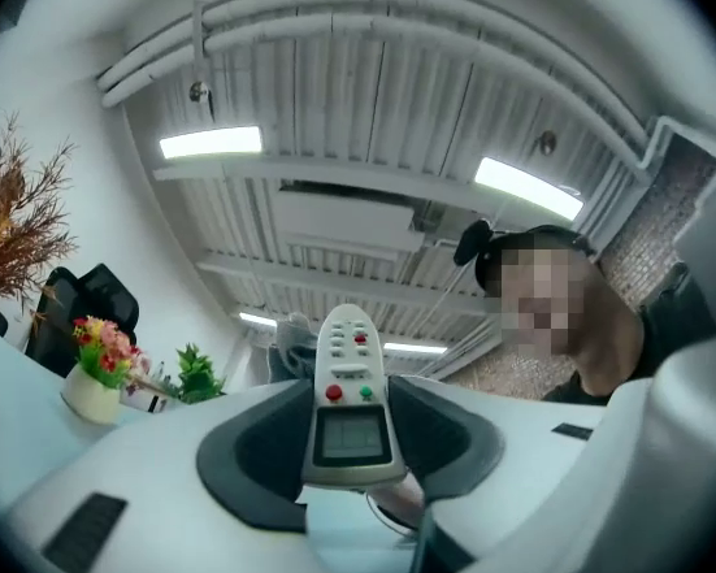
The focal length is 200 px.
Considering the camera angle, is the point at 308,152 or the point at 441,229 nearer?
the point at 308,152

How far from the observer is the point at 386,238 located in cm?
241.6

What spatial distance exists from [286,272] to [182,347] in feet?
8.450

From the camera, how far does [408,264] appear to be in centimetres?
320.9

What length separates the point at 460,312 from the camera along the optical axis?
11.662 feet

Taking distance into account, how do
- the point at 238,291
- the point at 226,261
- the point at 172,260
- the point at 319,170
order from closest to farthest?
1. the point at 319,170
2. the point at 172,260
3. the point at 226,261
4. the point at 238,291

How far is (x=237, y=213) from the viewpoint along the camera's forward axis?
8.706ft

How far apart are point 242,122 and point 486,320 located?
17.260ft

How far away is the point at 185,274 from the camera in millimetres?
2878

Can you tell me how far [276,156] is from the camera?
1.885m

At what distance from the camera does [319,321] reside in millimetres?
4912

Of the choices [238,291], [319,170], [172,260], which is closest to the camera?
[319,170]

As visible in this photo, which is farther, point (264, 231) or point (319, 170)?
point (264, 231)

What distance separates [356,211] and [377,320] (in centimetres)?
304.2

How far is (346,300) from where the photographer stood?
4.127m

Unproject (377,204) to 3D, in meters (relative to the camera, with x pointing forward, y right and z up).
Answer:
(2.086, 0.221, 0.915)

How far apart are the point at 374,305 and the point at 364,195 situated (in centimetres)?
251.6

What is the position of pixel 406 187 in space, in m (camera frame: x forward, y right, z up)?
(1.920, 0.516, 1.047)

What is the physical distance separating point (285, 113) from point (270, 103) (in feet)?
0.653

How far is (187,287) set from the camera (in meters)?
2.994

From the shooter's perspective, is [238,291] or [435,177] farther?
[238,291]

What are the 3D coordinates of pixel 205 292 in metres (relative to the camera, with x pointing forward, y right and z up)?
(3.512, -3.194, -0.164)

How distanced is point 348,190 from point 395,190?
59.3 centimetres
